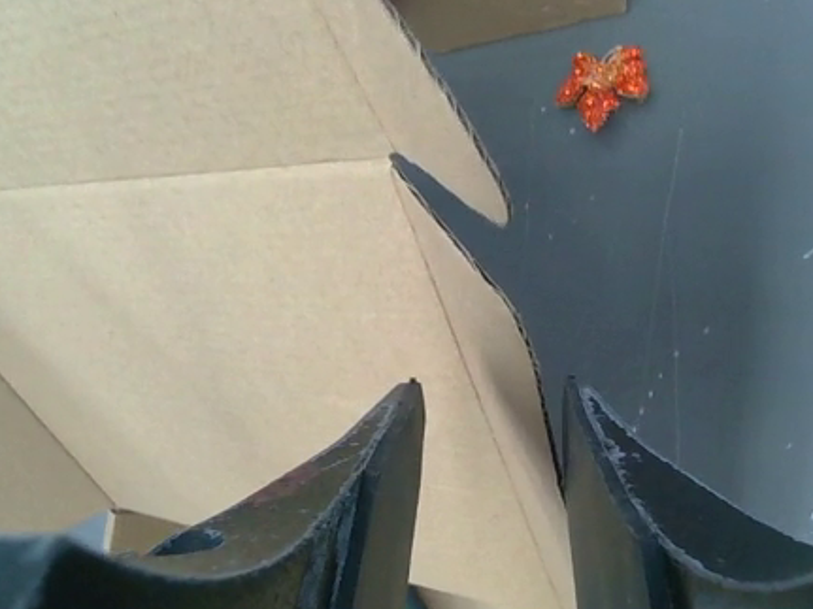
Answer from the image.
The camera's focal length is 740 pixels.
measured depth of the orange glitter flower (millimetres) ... 347
